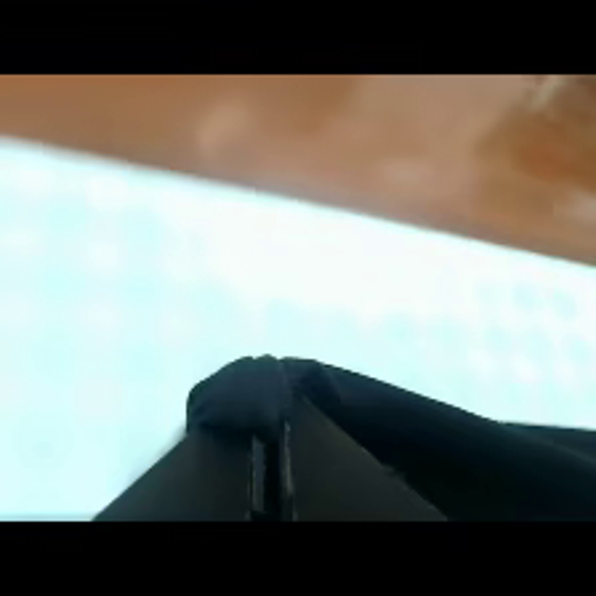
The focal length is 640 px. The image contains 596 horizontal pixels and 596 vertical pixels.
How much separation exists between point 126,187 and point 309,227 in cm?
22.3

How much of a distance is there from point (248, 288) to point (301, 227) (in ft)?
0.409

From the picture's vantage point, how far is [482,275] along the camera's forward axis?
881 millimetres

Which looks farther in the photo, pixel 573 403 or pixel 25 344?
pixel 573 403

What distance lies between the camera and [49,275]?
1.943ft

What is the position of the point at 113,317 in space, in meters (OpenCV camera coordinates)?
(-0.154, 0.009, 0.600)

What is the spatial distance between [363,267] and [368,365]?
0.134 meters

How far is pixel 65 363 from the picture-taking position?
21.95 inches

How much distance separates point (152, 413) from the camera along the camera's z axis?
569mm

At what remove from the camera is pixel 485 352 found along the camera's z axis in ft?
2.649

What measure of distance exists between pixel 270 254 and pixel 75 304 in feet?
0.755

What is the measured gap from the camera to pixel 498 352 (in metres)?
0.819

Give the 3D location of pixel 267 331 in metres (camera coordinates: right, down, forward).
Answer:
(-0.011, 0.024, 0.672)

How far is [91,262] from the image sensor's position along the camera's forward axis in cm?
61.8

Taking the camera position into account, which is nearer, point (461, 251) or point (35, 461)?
point (35, 461)

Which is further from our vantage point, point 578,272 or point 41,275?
point 578,272

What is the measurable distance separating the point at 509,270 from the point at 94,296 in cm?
59.3

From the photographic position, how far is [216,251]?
0.692 m

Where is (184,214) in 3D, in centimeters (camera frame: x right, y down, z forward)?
(-10.1, -10.3, 69.6)

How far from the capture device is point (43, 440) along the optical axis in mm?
516

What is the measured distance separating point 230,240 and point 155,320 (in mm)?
139
